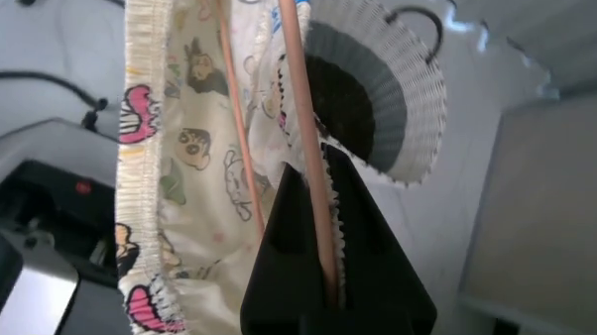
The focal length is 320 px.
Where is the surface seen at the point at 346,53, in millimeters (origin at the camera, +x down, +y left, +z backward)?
(-337, -141, -940)

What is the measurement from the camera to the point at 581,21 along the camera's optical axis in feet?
4.05

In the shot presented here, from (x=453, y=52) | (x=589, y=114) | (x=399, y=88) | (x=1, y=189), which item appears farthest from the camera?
(x=453, y=52)

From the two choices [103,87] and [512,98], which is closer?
[103,87]

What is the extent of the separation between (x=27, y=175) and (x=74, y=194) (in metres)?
0.10

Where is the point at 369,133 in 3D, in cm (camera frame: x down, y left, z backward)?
(-10.9, -22.3, -101.7)

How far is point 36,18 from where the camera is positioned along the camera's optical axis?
923 mm

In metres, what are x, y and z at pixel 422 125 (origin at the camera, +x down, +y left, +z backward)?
(-0.106, -0.310, -0.804)

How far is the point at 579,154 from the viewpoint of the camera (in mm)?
1056

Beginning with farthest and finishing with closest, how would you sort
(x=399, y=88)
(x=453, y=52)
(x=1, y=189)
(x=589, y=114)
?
(x=453, y=52) → (x=589, y=114) → (x=399, y=88) → (x=1, y=189)

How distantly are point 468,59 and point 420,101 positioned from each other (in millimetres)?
764

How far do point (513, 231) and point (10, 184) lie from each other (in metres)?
1.47

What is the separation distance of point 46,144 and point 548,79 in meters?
1.94

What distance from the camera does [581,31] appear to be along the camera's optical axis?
50.22 inches

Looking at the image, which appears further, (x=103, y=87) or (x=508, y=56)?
(x=508, y=56)

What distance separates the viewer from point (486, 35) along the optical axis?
1415 mm

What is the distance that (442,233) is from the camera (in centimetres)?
123.7

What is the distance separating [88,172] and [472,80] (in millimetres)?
1445

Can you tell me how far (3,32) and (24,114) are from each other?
253 millimetres

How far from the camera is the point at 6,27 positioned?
2.950 ft

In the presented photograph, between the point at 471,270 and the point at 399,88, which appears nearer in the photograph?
the point at 399,88

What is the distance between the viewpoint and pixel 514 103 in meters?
1.43

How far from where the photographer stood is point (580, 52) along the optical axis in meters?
1.34
